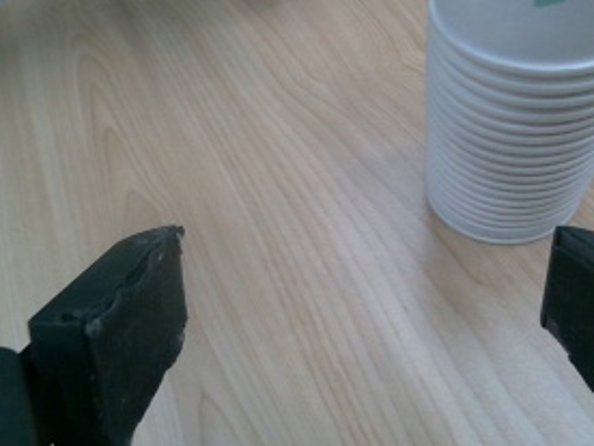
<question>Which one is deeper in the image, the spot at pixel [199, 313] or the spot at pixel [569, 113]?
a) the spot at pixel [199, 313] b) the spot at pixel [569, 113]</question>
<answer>a</answer>
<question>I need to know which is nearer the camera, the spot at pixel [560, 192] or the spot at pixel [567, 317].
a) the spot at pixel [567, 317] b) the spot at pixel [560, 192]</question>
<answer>a</answer>
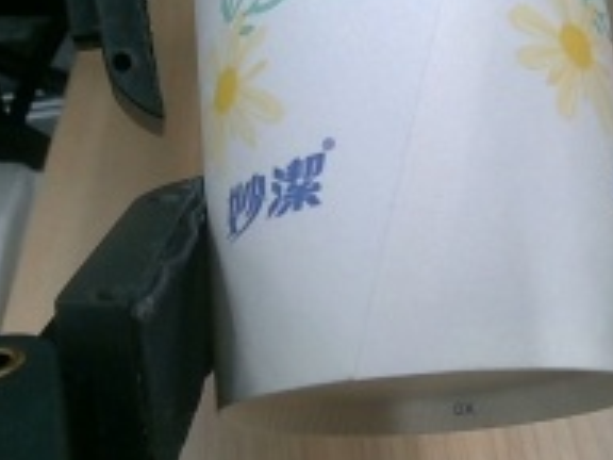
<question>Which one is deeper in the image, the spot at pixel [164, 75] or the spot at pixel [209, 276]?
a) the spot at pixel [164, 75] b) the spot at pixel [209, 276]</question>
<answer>a</answer>
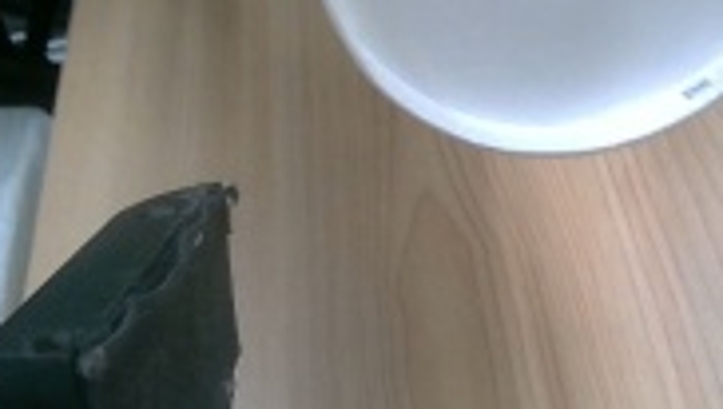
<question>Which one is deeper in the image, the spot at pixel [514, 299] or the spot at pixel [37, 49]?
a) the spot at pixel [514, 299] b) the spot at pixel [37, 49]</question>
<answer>b</answer>
